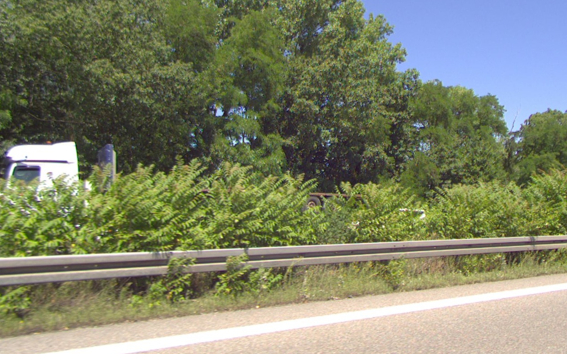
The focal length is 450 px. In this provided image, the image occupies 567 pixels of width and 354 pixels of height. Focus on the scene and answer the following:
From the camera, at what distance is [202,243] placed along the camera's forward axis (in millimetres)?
6258

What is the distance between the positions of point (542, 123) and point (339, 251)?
60868mm

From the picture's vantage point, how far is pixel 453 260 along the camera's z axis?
9076 mm

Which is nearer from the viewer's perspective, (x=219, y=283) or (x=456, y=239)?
(x=219, y=283)

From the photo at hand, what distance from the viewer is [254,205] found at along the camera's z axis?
7104 millimetres

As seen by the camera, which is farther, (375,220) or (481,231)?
(481,231)

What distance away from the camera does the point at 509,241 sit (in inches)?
378

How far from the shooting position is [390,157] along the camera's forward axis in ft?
135

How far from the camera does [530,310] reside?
6.04 metres

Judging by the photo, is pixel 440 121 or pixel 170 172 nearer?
pixel 170 172

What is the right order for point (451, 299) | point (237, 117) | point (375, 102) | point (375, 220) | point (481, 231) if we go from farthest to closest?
point (375, 102) > point (237, 117) > point (481, 231) > point (375, 220) > point (451, 299)

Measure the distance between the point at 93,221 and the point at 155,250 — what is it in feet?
4.58

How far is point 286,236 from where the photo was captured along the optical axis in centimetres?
731

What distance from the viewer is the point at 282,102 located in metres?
38.4

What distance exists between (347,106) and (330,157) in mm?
5345

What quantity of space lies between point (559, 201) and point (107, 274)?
11.5 meters

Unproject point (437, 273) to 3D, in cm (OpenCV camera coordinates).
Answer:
(288, 173, 825)

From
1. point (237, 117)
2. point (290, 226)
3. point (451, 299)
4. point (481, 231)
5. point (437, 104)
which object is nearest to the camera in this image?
point (451, 299)

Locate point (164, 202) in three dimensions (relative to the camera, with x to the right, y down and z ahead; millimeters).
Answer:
(-1699, 353, 6388)

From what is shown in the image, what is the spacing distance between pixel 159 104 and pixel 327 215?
26.9 m

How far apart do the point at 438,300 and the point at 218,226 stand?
342cm

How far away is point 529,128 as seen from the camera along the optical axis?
5935cm

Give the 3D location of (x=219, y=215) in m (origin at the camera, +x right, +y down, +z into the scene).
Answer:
(-1.01, 0.59, 7.08)
